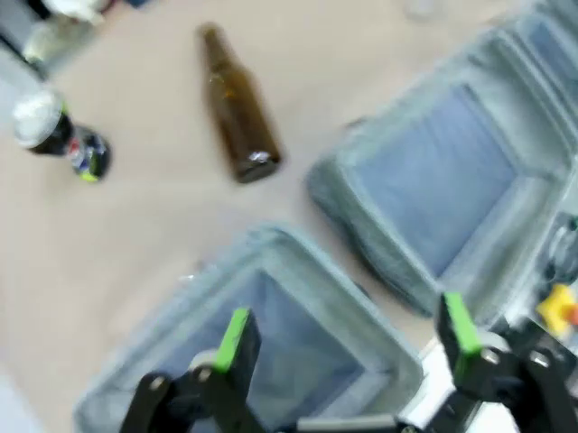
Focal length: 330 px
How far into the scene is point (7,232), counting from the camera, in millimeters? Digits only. 309
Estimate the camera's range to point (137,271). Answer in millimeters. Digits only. 327
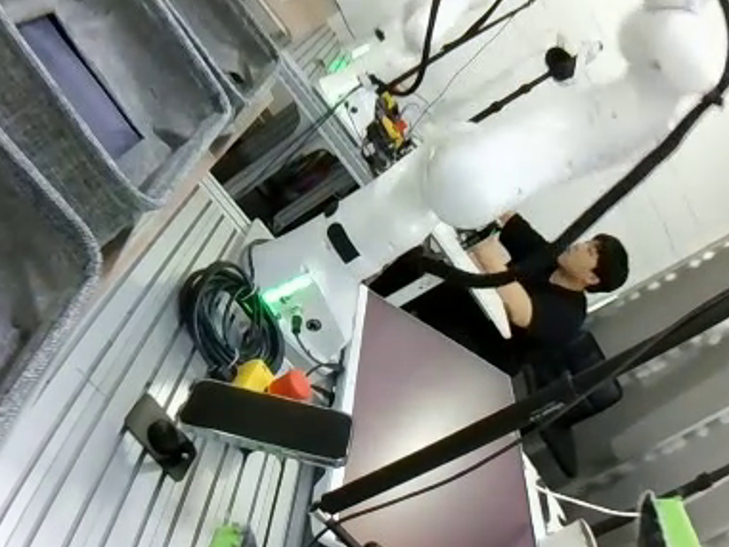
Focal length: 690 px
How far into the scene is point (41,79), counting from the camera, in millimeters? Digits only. 381
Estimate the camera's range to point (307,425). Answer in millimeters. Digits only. 645
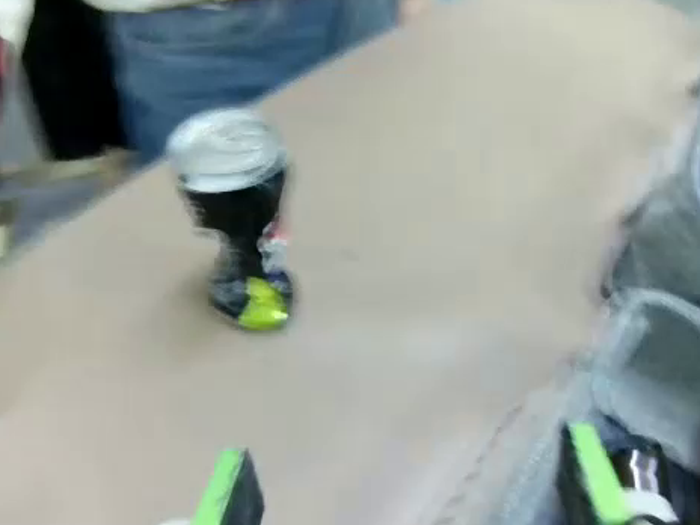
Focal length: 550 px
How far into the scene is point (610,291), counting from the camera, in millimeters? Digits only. 374
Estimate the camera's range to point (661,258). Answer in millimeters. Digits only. 325
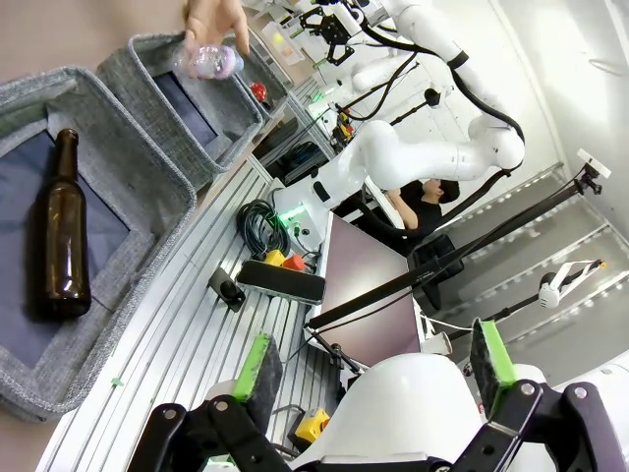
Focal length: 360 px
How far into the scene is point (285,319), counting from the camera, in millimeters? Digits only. 809
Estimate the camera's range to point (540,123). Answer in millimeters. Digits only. 3136
